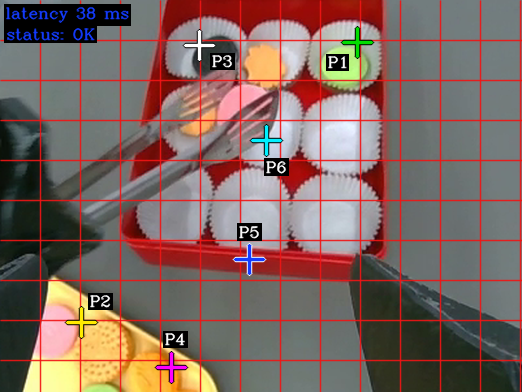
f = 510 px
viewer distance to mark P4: 15.3 in
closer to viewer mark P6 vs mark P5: mark P5
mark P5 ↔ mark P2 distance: 6.1 in
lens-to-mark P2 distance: 16.3 in
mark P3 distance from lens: 19.8 in
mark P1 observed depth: 19.5 in
